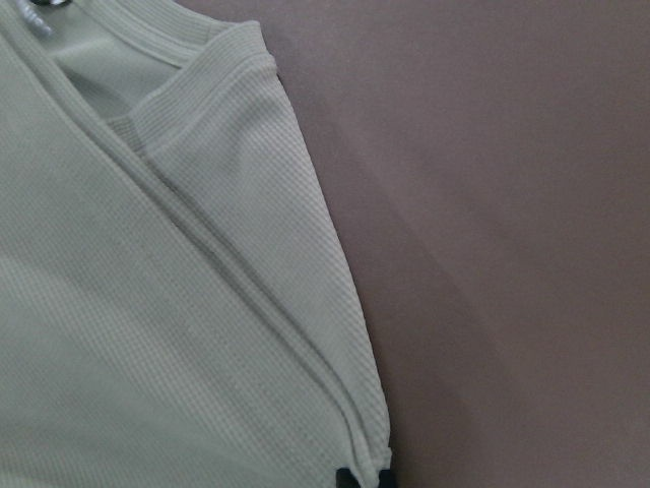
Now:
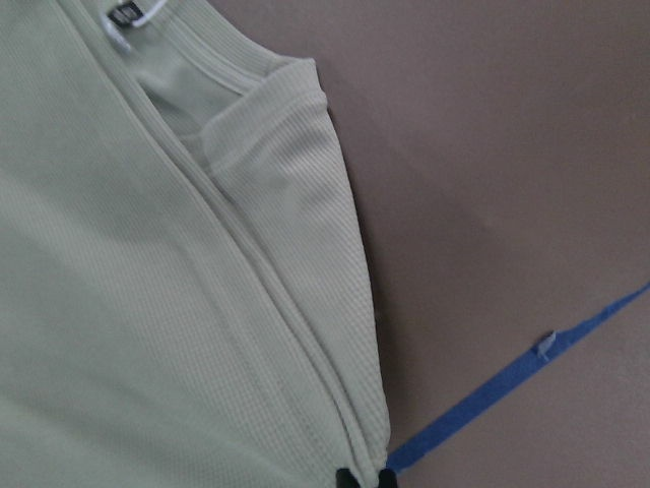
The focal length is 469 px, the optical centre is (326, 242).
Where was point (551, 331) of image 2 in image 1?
out of view
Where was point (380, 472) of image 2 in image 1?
on the gripper
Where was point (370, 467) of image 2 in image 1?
moved
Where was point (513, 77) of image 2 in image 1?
out of view
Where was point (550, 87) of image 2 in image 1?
out of view
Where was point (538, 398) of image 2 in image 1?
out of view
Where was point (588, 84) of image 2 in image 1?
out of view
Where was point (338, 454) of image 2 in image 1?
moved
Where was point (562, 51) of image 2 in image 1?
out of view
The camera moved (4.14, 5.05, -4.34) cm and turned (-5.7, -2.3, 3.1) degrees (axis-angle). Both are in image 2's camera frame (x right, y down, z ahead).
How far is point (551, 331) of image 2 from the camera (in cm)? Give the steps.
In image 1: out of view, so can't triangulate
Estimated depth ≈ 20.9 cm
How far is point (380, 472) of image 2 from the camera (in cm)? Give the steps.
In image 1: it moves with the camera, so can't triangulate
Estimated depth ≈ 15.7 cm
